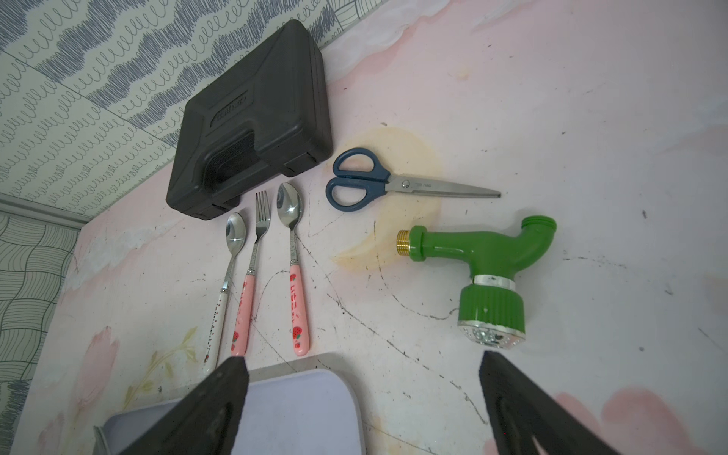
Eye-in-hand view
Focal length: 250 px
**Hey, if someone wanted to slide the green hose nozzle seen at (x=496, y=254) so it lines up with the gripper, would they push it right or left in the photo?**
left

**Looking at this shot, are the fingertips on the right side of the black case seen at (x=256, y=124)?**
yes

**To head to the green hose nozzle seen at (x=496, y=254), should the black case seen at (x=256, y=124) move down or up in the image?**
down

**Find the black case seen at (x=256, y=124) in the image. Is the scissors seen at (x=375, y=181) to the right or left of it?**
right

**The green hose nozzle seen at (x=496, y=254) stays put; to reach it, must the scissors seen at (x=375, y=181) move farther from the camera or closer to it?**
closer

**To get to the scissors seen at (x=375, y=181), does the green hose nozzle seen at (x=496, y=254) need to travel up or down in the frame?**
up

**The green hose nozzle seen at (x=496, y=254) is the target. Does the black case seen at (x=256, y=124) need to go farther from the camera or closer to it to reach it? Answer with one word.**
closer

